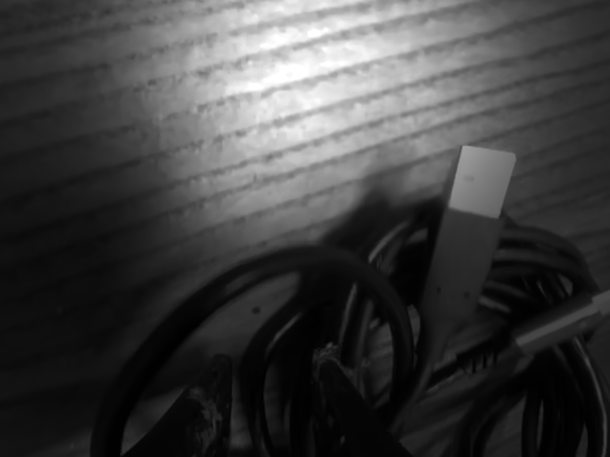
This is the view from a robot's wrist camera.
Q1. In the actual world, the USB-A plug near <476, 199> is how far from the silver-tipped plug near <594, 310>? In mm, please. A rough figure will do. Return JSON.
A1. {"result_mm": 48}

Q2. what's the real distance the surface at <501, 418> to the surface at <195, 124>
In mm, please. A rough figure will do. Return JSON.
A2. {"result_mm": 130}

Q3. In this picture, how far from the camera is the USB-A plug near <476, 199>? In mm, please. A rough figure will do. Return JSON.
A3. {"result_mm": 94}

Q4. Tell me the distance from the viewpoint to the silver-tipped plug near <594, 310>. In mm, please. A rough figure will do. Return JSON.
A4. {"result_mm": 111}

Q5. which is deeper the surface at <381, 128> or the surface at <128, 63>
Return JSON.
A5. {"result": "surface at <381, 128>"}

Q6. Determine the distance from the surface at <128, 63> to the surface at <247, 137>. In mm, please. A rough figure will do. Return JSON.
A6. {"result_mm": 31}

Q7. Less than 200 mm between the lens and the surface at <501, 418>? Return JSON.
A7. {"result": true}

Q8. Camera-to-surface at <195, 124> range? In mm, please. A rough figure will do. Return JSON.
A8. {"result_mm": 98}

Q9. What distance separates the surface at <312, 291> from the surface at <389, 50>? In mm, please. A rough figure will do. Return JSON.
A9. {"result_mm": 69}

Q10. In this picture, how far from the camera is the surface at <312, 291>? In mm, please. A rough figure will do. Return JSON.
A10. {"result_mm": 114}

